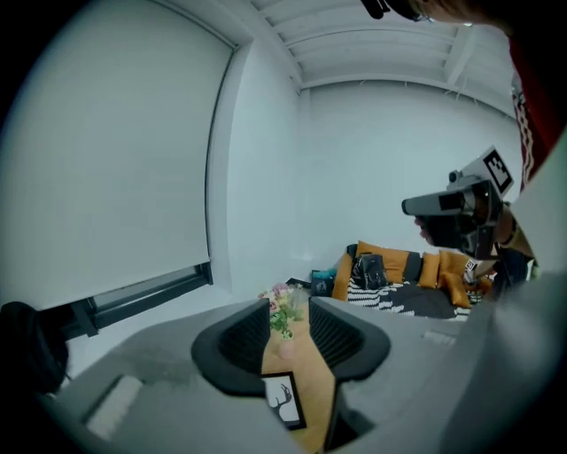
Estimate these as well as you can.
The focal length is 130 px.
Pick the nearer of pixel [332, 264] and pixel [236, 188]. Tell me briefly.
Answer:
Depth-wise, of pixel [332, 264] and pixel [236, 188], the nearer is pixel [236, 188].
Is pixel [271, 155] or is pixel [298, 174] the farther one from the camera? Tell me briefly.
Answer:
Given pixel [271, 155] and pixel [298, 174], the farther one from the lens is pixel [298, 174].
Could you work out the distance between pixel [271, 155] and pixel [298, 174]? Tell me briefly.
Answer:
The real-world distance between pixel [271, 155] and pixel [298, 174] is approximately 566 mm.
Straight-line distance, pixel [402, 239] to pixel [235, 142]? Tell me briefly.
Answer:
Going straight from pixel [402, 239] to pixel [235, 142] covers 1785 mm.
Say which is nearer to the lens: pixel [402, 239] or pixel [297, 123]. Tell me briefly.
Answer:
Of pixel [402, 239] and pixel [297, 123], the lower depth value goes to pixel [402, 239].
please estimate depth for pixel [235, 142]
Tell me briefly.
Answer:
From the viewpoint of this photo, pixel [235, 142] is 731 mm away.
